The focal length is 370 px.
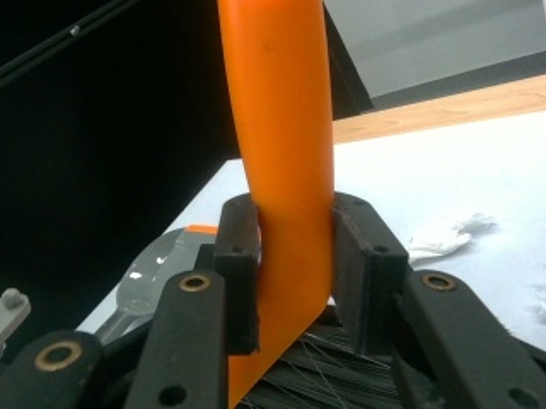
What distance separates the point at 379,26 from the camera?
155.0cm

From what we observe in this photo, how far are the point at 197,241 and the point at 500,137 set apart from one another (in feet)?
1.14

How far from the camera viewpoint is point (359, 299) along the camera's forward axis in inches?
3.13

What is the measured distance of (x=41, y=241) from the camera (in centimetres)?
58.9

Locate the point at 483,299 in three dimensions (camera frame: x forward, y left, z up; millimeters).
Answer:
(224, -125, -56)

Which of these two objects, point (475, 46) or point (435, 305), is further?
point (475, 46)

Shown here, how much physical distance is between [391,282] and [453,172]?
0.28 meters

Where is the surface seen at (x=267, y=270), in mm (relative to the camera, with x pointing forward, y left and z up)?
(97, 2, -17)

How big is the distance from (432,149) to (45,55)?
61.7 centimetres

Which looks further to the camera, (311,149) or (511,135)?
(511,135)

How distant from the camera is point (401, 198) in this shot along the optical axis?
332 millimetres

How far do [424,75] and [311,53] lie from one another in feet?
5.67

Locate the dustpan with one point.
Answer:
(151, 276)

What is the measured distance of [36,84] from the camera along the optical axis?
59.1 centimetres

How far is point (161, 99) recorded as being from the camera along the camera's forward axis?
0.74m

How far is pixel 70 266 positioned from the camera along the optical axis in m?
0.62

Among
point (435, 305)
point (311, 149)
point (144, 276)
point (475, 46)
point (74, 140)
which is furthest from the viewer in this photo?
point (475, 46)

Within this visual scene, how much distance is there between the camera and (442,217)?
0.28 metres
